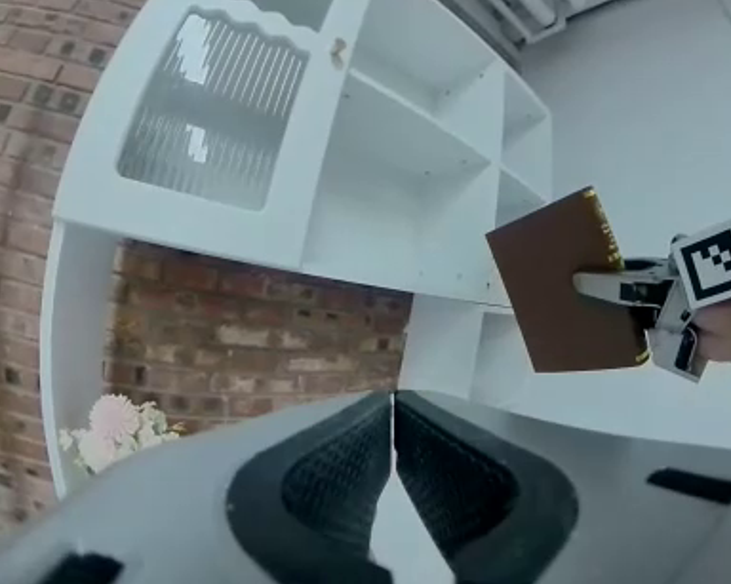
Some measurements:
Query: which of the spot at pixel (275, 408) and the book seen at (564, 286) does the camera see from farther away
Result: spot at pixel (275, 408)
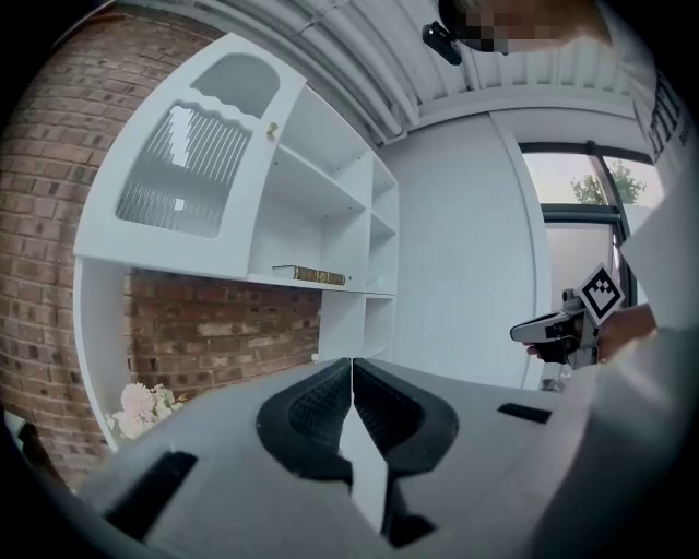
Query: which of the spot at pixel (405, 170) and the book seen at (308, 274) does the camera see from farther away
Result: spot at pixel (405, 170)
